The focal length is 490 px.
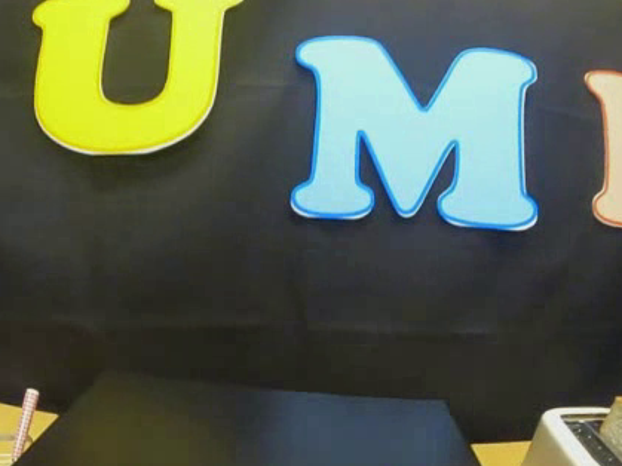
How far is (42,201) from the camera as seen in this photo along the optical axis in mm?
630

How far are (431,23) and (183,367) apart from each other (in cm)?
70.0

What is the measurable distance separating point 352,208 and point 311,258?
0.325 ft

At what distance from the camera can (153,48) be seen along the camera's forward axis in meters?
0.646

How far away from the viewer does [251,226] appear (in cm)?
66.9

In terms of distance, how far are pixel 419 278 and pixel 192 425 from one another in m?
0.446

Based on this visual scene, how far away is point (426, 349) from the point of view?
68.8cm

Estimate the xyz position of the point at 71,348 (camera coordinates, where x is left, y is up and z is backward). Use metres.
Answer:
(0.353, -0.186, -0.638)

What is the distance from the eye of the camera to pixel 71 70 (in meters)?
0.632

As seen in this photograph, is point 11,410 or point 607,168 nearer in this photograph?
point 11,410

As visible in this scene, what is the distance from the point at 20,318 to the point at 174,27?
1.800 feet

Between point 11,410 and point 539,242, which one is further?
point 539,242

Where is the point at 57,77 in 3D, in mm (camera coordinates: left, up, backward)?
(369, 283, -629)

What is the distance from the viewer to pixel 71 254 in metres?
0.638

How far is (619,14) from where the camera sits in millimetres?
687

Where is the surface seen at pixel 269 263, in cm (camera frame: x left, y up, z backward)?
(5.7, -4.8, -67.2)

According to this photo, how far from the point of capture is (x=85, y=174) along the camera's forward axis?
0.640 m

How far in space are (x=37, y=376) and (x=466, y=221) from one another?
698mm

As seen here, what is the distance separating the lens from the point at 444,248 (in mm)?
683

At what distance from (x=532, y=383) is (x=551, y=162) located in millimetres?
404

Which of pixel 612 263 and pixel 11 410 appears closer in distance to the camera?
pixel 11 410
